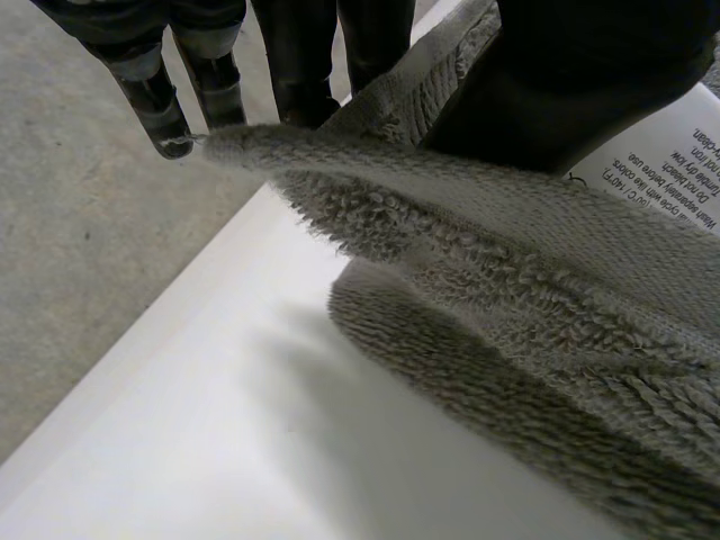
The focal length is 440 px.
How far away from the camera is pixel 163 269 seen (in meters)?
0.523

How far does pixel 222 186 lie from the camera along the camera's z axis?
1.823ft

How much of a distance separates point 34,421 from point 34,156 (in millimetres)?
276

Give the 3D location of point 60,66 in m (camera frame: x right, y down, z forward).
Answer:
(-0.310, -0.213, 0.450)

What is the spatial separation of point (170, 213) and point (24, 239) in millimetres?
145

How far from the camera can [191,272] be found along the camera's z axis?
500 millimetres

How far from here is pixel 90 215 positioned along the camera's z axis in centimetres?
47.6

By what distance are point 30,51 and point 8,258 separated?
0.680 feet

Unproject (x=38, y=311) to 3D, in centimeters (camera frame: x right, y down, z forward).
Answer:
(-33.6, 3.9, 45.6)

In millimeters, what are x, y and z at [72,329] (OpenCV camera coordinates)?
(-313, 60, 475)

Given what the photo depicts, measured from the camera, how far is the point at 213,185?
549 mm

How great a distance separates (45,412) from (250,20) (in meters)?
0.519

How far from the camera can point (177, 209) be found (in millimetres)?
527

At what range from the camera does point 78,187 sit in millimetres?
467

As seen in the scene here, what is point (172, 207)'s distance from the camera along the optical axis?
524 mm

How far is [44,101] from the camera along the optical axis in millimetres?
445

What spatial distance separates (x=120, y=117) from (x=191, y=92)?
87mm

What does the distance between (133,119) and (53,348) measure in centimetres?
26.4
